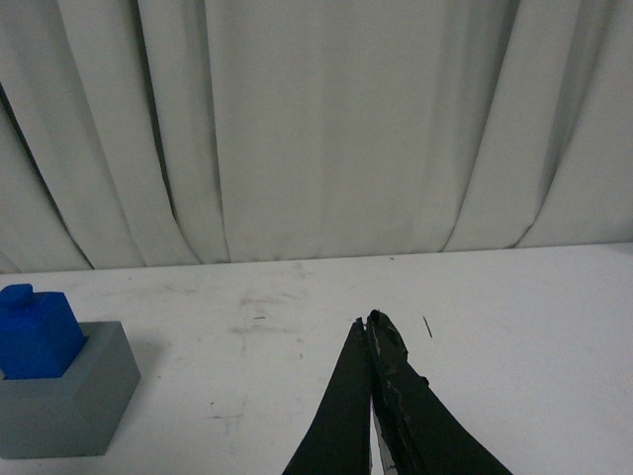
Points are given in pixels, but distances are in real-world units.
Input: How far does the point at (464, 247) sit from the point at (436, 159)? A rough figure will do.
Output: Approx. 18 centimetres.
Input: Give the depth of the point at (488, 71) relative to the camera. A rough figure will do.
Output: Approx. 46 centimetres.
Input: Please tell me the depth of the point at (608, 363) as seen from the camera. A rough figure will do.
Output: Approx. 43 centimetres.
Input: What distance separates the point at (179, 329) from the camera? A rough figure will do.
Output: Approx. 49 centimetres.
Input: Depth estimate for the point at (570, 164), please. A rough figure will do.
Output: Approx. 53 centimetres.
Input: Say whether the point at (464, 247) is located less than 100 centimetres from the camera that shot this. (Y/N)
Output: Y.
